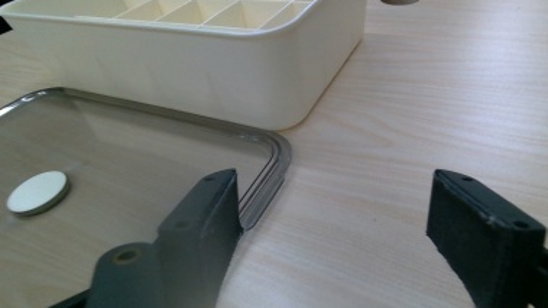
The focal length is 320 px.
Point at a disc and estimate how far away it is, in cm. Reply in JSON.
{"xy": [36, 193], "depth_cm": 20.6}
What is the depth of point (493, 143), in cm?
20.2
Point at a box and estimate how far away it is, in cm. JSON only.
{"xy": [217, 68], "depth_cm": 20.0}
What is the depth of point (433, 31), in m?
0.323
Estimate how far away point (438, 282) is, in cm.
14.2
